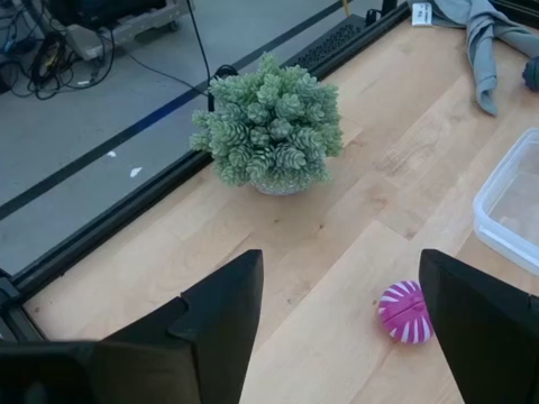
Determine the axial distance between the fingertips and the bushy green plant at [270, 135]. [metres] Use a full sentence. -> Along the tool axis, the bushy green plant at [270, 135] sits beyond the tool tip by 0.239 m.
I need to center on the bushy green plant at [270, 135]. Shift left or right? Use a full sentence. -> The bushy green plant at [270, 135] is positioned to the gripper's left.
